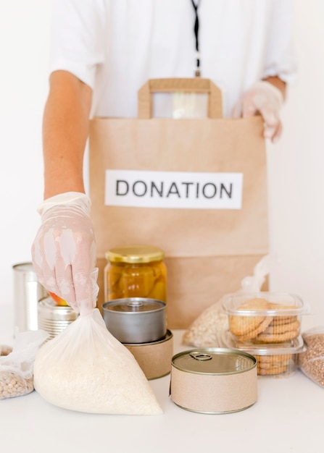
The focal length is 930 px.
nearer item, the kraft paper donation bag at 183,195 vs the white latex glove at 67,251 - the white latex glove
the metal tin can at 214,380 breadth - 10.2 centimeters
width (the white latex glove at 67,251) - 7.8 centimeters
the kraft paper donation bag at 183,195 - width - 29.0 centimeters
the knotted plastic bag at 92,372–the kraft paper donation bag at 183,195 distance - 48.6 centimeters
